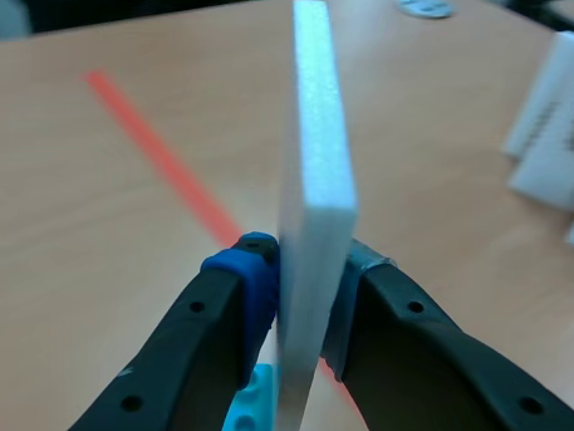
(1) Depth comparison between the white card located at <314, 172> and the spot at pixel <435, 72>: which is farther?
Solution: The spot at pixel <435, 72>.
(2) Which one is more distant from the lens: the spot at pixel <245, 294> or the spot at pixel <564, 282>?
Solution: The spot at pixel <564, 282>.
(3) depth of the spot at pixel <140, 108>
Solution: 40.2 centimeters.
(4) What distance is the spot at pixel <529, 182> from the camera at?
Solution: 38.6 centimeters.
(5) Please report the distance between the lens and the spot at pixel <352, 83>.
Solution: 47.5 centimeters.
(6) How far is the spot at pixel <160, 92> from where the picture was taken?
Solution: 42.2 centimeters.
